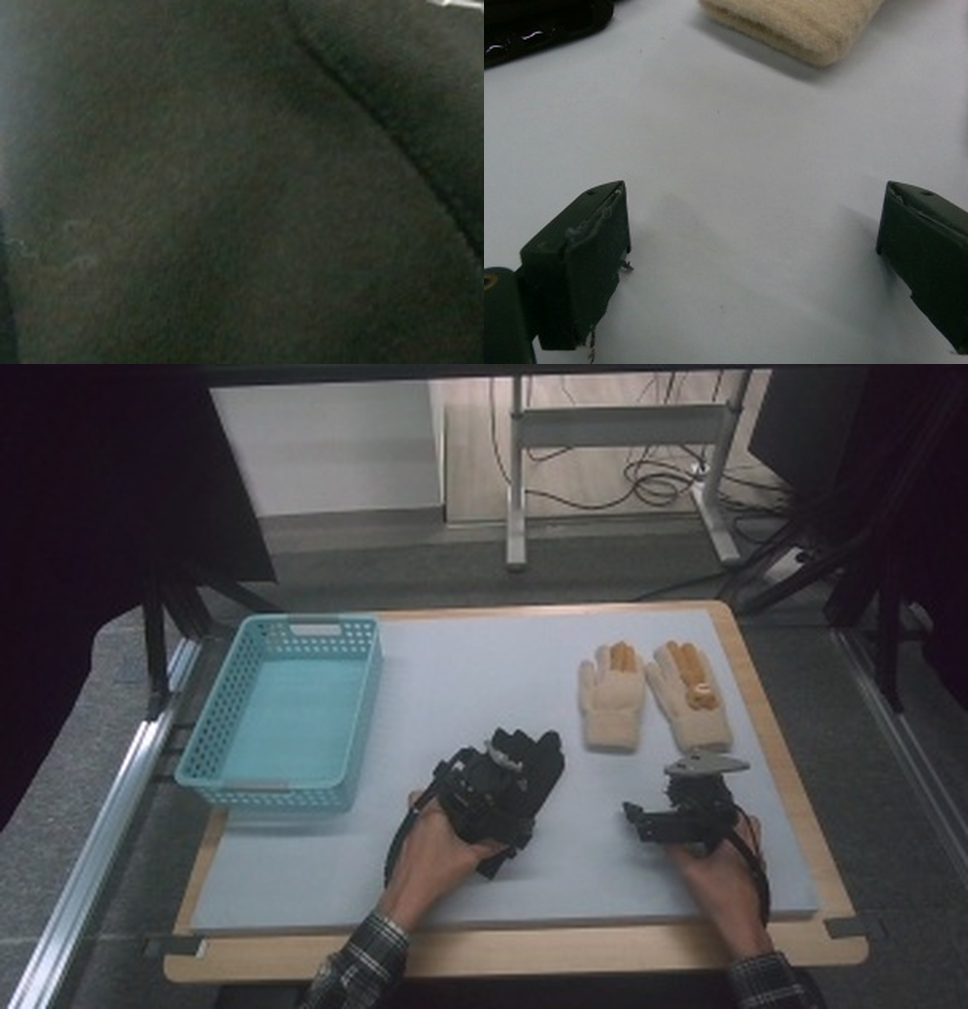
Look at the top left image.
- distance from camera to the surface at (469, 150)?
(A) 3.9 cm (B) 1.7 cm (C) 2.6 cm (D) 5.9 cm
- D
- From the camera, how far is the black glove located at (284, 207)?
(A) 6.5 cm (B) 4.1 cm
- A
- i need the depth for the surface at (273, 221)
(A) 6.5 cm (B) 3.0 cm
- A
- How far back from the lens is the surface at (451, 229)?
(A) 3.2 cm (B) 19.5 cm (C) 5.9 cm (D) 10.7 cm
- C
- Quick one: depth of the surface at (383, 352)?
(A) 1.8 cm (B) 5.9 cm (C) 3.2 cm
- B
